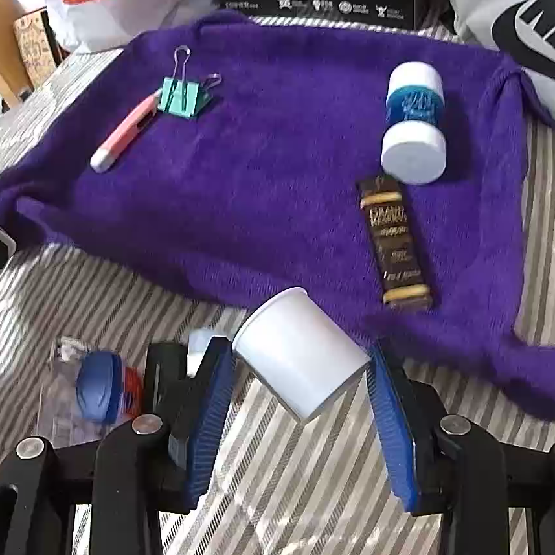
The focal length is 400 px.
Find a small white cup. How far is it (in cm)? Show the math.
Position in the image: (298, 351)
Endpoints: (257, 309), (338, 392)
Span in the image = √((338 − 257)² + (392 − 309)²) = 116 px
True span ≈ 3.2 cm
Distance from the camera = focal length × true span ÷ span in the image = 400 × 3.2 ÷ 116 = 11.0 cm
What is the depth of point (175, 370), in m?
0.18
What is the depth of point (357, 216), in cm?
21.8
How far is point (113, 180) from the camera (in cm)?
27.0
